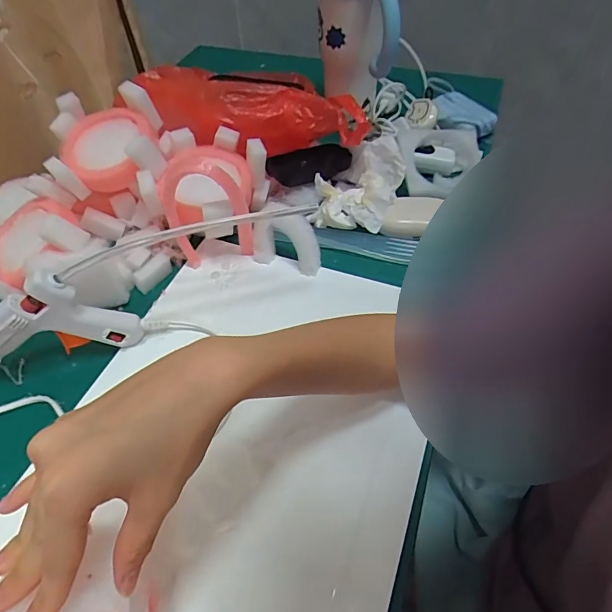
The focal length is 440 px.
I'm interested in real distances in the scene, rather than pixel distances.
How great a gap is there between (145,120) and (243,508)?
1.361ft

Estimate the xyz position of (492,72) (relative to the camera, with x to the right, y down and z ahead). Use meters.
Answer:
(0.492, -0.618, 1.167)

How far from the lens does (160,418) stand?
0.183m

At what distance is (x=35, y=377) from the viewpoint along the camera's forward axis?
1.392 feet

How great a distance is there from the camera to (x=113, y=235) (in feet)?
1.698

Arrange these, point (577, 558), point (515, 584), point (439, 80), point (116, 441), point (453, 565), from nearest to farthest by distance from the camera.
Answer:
point (116, 441)
point (577, 558)
point (515, 584)
point (453, 565)
point (439, 80)

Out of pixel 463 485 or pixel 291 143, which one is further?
pixel 291 143

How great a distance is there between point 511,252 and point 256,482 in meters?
1.125

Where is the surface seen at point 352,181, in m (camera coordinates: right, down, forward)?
(0.060, -0.160, 0.569)

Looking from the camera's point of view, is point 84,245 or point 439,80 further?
point 439,80

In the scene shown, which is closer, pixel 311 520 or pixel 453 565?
pixel 311 520

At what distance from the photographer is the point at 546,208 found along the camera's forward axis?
113.2 centimetres

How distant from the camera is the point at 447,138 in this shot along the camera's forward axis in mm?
589

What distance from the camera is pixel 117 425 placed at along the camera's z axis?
0.181m

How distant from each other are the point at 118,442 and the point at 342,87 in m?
0.630

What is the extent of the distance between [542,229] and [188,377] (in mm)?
1217

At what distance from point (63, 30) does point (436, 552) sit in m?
0.839

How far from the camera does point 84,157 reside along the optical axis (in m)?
0.465

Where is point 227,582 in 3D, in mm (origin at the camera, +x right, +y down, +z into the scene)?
(-55, 193, 308)

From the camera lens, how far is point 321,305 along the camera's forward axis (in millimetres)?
481

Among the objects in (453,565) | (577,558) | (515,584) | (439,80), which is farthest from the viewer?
(439,80)

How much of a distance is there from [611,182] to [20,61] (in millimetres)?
1243

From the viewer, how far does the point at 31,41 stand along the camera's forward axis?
63.2 cm
